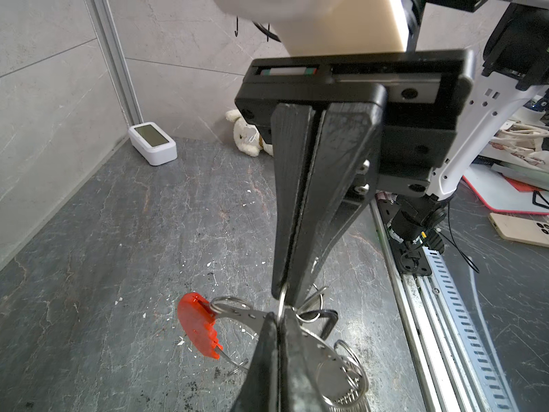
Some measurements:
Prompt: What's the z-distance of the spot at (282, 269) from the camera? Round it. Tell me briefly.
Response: Roughly 4 inches from the viewpoint.

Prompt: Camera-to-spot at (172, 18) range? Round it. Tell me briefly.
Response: That's 22 inches.

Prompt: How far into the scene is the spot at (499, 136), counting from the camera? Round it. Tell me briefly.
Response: The spot at (499, 136) sits about 29 inches away.

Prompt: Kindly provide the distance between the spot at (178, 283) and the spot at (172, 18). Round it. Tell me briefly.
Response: It comes to 23 inches.

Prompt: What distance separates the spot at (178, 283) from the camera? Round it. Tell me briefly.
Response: 17 inches.

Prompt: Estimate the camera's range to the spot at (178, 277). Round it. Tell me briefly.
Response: Close to 17 inches.

